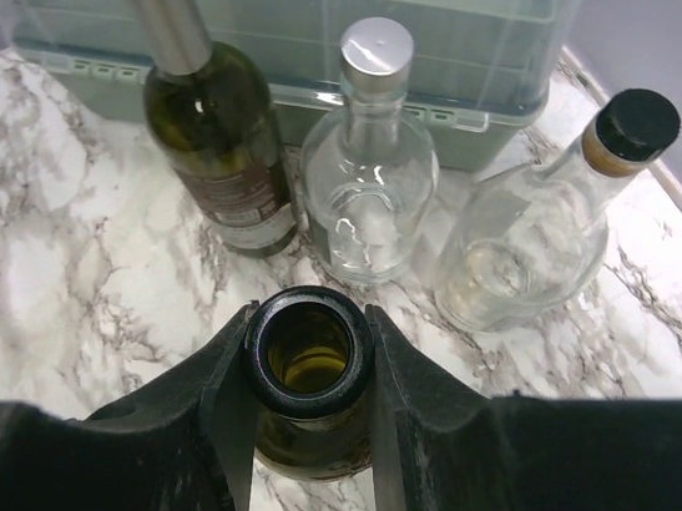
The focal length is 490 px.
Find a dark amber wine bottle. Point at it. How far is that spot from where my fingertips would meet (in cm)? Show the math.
Where the fingertips would meet: at (317, 317), depth ≈ 14.9 cm
Dark amber wine bottle: at (210, 109), depth ≈ 25.2 cm
Forward = object depth − fingertip depth = 25.2 − 14.9 = 10.3 cm
Right of the fingertips ≈ -6.0 cm
Down from the fingertips ≈ -9.4 cm
Straight-line distance = √(forward² + right² + down²) = √(10.3² + (-6.0)² + (-9.4)²) = 15.2 cm
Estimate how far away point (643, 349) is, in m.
0.405
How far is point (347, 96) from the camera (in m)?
0.237
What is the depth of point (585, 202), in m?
0.232
